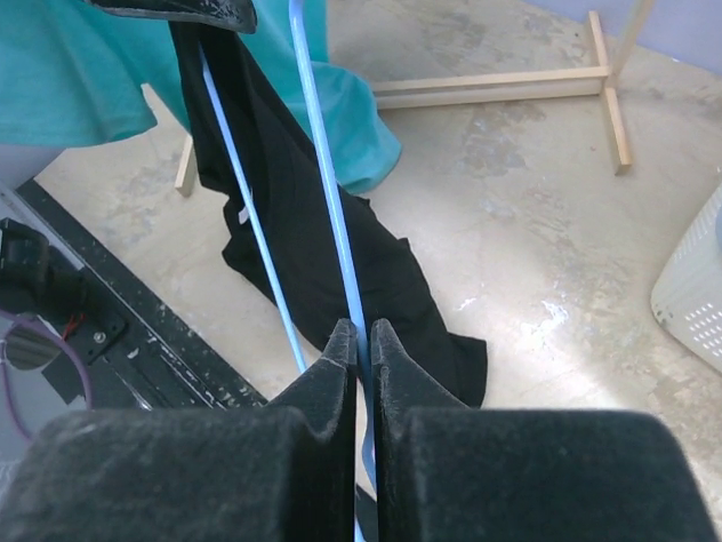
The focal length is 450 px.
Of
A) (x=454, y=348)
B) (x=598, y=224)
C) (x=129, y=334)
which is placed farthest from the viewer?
(x=129, y=334)

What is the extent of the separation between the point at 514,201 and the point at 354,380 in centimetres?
52.8

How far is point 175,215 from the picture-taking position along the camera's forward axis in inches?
25.54

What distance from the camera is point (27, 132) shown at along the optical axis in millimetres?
329

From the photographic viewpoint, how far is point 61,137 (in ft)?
1.12

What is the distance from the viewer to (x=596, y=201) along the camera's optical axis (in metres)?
0.55

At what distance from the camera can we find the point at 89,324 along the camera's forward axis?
0.59 metres

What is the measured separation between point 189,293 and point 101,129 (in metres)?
0.27

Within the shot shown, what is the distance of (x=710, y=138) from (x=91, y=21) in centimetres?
68.4

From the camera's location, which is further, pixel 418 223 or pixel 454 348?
pixel 418 223

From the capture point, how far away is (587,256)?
1.722 feet

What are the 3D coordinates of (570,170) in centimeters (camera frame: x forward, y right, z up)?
(57.4, 27.1, 12.9)

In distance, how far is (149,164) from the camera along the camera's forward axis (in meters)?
0.70

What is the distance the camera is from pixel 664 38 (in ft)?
2.01

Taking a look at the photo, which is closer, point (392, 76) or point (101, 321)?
point (101, 321)

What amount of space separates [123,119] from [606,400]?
53.4cm

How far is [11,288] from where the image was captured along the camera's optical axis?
1.613ft

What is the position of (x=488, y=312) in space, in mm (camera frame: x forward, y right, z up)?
(518, 148, -49)

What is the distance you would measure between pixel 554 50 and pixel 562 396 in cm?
50.2

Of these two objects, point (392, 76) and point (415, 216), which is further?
point (392, 76)

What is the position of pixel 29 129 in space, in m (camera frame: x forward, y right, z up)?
(0.329, -0.242, 0.103)

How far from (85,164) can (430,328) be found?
24.21 inches

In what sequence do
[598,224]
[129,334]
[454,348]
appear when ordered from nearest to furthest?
1. [454,348]
2. [598,224]
3. [129,334]
